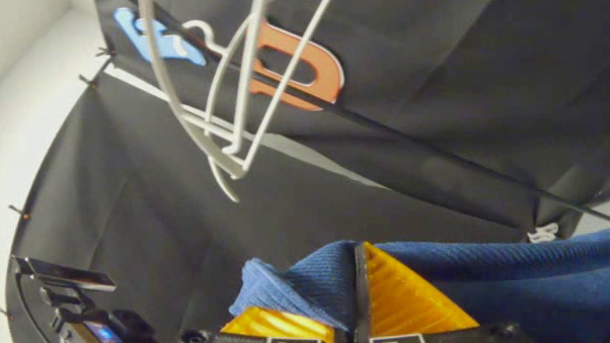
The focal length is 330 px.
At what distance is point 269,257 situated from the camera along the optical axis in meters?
1.305

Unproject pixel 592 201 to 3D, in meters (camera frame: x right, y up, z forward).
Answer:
(1.174, -0.216, 0.962)

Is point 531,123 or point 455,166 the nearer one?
point 531,123

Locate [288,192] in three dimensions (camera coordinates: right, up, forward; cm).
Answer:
(-5.9, -8.6, 113.2)

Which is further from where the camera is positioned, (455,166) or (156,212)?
(156,212)

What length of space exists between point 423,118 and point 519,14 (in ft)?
1.346

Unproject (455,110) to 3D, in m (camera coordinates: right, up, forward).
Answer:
(0.377, 0.164, 0.736)

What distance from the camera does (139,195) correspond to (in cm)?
115.3

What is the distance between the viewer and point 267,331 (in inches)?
3.49

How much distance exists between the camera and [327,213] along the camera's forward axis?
3.713 feet

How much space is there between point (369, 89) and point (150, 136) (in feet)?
2.814

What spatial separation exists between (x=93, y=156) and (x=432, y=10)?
1.206 meters

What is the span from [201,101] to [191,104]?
0.156 feet

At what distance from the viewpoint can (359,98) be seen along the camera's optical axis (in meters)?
0.794

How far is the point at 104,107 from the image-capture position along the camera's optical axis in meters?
1.043

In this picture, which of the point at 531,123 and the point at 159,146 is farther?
the point at 159,146

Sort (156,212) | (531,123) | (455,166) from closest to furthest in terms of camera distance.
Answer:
(531,123)
(455,166)
(156,212)

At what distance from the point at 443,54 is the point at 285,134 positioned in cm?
57.3

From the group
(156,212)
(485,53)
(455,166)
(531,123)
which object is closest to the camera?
(485,53)

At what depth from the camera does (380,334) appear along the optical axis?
0.273ft

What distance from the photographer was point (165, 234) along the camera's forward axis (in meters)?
1.205

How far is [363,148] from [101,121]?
95.9 centimetres

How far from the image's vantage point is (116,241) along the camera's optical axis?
3.607ft
